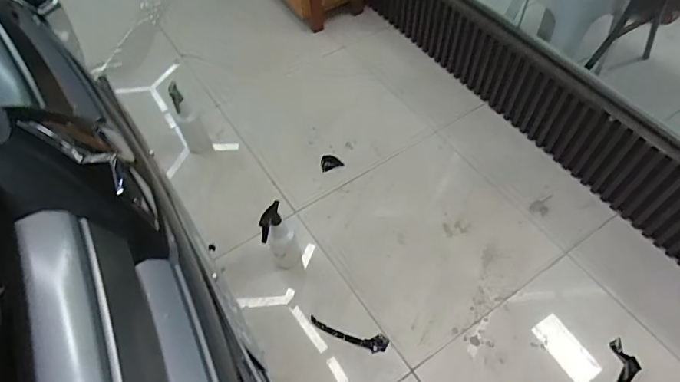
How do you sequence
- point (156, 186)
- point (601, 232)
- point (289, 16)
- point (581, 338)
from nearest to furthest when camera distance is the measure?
point (156, 186) < point (581, 338) < point (601, 232) < point (289, 16)

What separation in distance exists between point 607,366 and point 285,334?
0.848 meters

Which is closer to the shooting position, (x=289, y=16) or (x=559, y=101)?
(x=559, y=101)

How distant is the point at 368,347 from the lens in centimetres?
122.2

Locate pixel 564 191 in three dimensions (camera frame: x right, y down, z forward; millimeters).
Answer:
(733, 1, 1469)

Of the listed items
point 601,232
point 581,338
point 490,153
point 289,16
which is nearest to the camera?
point 581,338

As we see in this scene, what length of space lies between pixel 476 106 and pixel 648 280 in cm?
77.7

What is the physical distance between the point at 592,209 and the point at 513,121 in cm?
39.8

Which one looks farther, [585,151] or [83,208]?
[585,151]

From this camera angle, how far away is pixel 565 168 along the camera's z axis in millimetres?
1507

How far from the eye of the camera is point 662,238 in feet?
4.370

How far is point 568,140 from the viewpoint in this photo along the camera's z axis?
1476 mm

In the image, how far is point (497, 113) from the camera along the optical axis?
1628mm

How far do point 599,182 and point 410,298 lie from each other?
0.725m

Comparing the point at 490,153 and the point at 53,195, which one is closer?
the point at 53,195

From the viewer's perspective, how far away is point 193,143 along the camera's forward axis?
1599mm

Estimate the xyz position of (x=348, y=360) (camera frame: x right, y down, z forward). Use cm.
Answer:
(2.4, 45.4, 120.1)

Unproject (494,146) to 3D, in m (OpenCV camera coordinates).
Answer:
(0.556, -0.159, 1.618)

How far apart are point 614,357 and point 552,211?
0.456m

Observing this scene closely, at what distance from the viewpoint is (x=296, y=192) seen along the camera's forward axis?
1.533 meters

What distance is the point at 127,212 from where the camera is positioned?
0.411 metres

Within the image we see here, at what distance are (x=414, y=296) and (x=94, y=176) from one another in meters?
1.051

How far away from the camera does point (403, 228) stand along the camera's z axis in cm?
140.5
